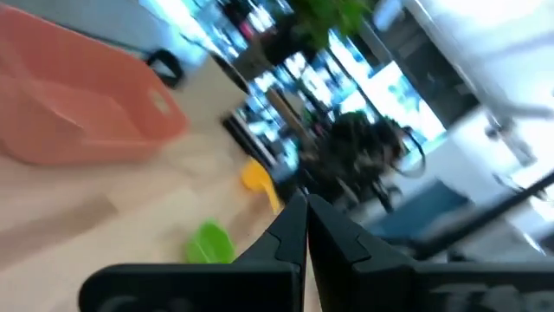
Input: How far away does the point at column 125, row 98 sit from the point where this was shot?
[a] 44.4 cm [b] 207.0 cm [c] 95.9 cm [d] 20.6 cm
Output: [a]
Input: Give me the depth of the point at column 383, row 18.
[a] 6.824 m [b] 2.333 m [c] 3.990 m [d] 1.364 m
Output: [c]
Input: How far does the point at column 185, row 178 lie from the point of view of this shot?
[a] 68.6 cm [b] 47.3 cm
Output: [b]
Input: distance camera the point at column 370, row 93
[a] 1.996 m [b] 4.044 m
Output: [b]
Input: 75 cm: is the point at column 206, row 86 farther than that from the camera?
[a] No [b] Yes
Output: [a]
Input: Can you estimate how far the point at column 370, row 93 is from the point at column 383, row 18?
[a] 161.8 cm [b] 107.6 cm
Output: [b]
